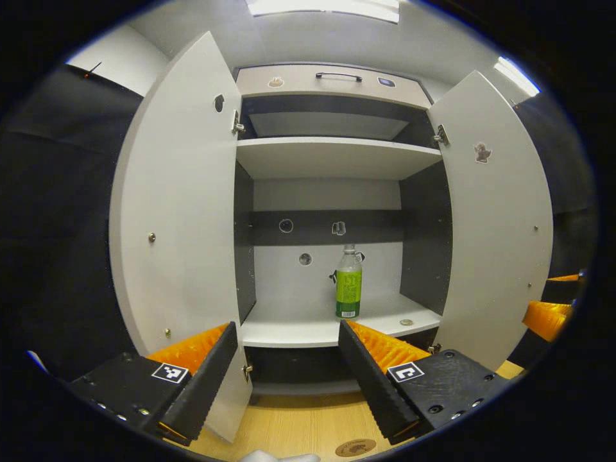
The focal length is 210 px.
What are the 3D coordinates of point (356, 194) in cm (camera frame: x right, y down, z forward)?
(14.9, -12.6, 61.8)

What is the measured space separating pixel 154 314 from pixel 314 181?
1.847 ft

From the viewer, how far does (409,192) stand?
0.571m

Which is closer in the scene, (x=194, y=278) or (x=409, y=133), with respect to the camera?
(x=194, y=278)

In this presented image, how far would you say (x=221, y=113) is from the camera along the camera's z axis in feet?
0.821

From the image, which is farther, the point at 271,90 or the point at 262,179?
the point at 262,179

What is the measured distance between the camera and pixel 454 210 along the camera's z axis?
359mm

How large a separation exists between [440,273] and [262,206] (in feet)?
1.722

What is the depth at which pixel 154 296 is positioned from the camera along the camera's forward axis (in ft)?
0.403

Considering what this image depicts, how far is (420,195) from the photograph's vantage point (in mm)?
510

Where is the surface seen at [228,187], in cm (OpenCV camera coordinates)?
(-12.9, -8.1, 31.5)

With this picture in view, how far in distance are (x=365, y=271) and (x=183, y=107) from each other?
0.640 meters

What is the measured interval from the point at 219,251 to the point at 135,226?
0.170 m

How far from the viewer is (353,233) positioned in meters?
0.620

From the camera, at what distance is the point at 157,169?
0.130m

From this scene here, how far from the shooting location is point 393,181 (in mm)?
628

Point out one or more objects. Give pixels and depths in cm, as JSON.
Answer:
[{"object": "shelf", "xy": [296, 324], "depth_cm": 44.2}, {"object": "bottle", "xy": [348, 283], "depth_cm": 44.3}]

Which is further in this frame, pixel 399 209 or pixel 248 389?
pixel 399 209
